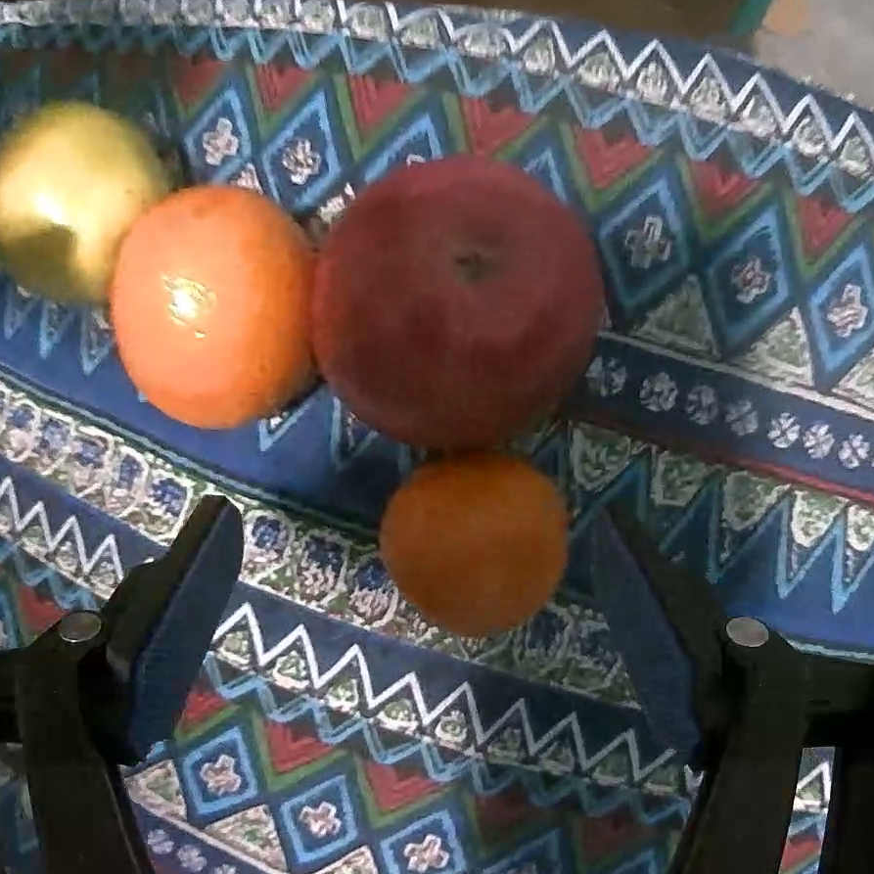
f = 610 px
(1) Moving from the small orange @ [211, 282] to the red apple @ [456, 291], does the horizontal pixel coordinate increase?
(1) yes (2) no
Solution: 1
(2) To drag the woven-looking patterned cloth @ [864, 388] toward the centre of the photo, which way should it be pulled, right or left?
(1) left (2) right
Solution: 1
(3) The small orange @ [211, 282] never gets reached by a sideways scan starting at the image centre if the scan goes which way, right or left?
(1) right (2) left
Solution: 1
